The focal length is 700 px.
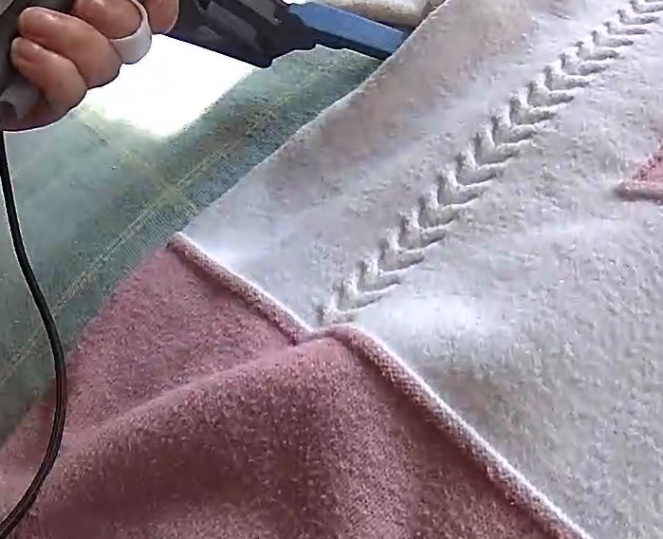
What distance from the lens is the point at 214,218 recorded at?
30.0 cm

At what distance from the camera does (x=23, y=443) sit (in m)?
0.27

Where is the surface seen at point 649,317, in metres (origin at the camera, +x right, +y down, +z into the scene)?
(0.089, 0.011, 0.185)

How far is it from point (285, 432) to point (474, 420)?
56mm

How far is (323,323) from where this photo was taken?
0.23 metres

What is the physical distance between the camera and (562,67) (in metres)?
0.27

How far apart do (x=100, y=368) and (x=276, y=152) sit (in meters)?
0.12

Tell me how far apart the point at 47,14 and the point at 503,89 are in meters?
0.17

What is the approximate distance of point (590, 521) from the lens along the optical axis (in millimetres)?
159

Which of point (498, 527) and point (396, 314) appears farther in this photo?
point (396, 314)

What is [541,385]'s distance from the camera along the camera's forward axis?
0.19m

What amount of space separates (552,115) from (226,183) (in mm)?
147

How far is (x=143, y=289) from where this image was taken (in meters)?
0.29

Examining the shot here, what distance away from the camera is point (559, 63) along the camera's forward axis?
0.886 ft

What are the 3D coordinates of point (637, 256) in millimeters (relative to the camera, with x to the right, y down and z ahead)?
(91, -6, 198)

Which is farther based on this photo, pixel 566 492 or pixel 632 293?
pixel 632 293

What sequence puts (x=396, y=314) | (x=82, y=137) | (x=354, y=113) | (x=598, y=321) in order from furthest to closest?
(x=82, y=137) > (x=354, y=113) > (x=396, y=314) > (x=598, y=321)

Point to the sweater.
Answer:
(634, 325)
